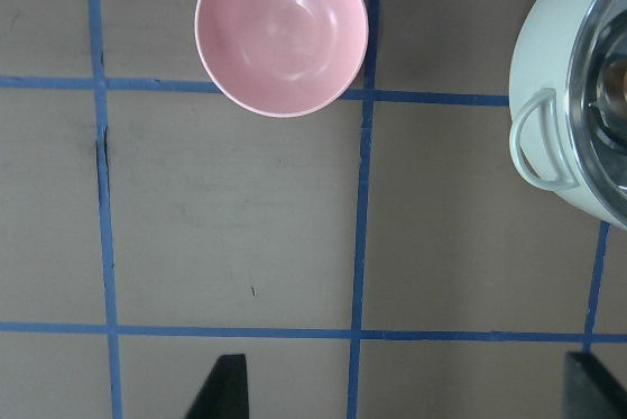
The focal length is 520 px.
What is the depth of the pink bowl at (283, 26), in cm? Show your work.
Actual span: about 13.3 cm
Edges: (195, 27), (367, 27)
Span in the image = 367 - 195 = 172 px
Depth = focal length * actual span / span in the image = 520 * 13.3 / 172 = 40.2 cm
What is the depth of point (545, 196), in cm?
49.9
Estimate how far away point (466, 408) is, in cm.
54.5
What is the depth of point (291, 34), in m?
0.448
